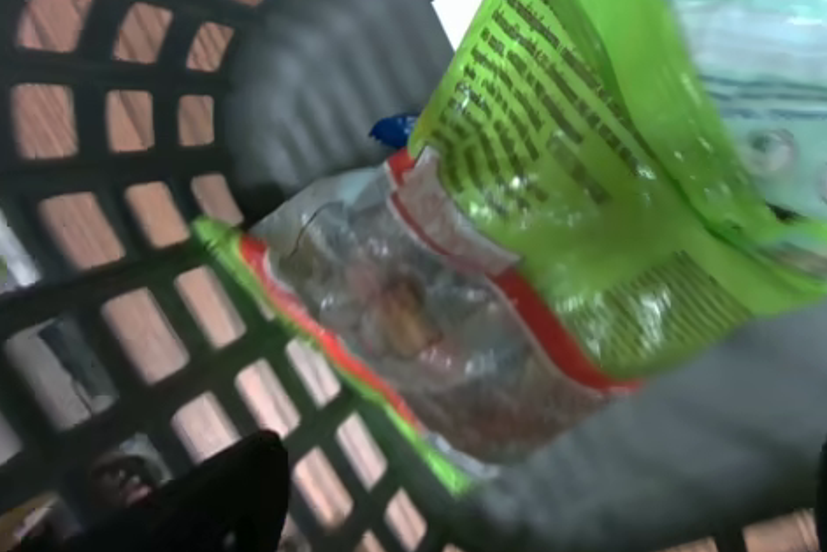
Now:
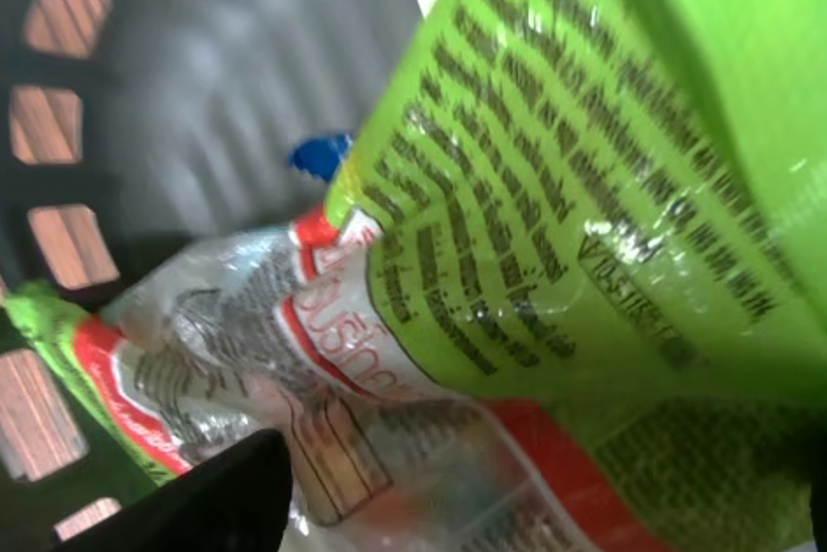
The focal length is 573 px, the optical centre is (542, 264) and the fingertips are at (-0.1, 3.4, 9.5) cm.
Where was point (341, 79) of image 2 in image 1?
[387, 76]
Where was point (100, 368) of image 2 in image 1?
[257, 265]
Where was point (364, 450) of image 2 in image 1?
[423, 315]
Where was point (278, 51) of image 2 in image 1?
[342, 60]
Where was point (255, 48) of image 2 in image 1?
[325, 58]
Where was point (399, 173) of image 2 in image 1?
[452, 120]
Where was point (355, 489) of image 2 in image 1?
[420, 340]
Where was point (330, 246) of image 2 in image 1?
[411, 169]
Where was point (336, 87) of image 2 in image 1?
[384, 80]
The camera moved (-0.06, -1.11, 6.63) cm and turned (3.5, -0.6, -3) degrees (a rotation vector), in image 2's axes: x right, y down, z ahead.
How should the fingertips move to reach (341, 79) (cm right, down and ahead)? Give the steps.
Match in image 1: (387, 76)
Lens distortion: small
With the camera's turn undone = (387, 76) rotated by (-3.5, 0.6, 3) degrees = (405, 107)
Shift in x = 405 - 341 = 64 px
Pixels from centre = 405 - 542 = -137 px
Depth = (focal length * move right - pixels from centre * move ahead) / shift = (573 * (-0.06) - (-137) * 6.63) / 64 = (-34.38 - (-908.31)) / 64 = 873.93 / 64 = 13.7 cm
Right of the camera = (x - centre x) * depth / focal length = (341 - 542) * 13.7 / 573 = -4.8 cm
Down from the camera = (y - centre y) * depth / focal length = (79 - 264) * 13.7 / 573 = -4.4 cm
From the fingertips = (right, down, depth) - fingertips = (-4.8, -4.4, 13.7) - (-0.1, 3.4, 9.5) = (-4.7, -7.8, 4.2) cm
Between the fingers? no
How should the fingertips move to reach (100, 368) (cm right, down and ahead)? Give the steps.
Match in image 1: (257, 265)
Lens distortion: small
With the camera's turn undone = (257, 265) rotated by (-3.5, 0.6, 3) degrees = (264, 285)
Shift in x = 264 - 100 = 164 px
Pixels from centre = 264 - 542 = -278 px
Depth = (focal length * move right - pixels from centre * move ahead) / shift = (573 * (-0.06) - (-278) * 6.63) / 164 = (-34.38 - (-1843.14)) / 164 = 1808.76 / 164 = 11.0 cm
Right of the camera = (x - centre x) * depth / focal length = (100 - 542) * 11.0 / 573 = -8.5 cm
Down from the camera = (y - centre y) * depth / focal length = (368 - 264) * 11.0 / 573 = 2.0 cm
From the fingertips = (right, down, depth) - fingertips = (-8.5, 2.0, 11.0) - (-0.1, 3.4, 9.5) = (-8.4, -1.4, 1.5) cm
Between the fingers? no
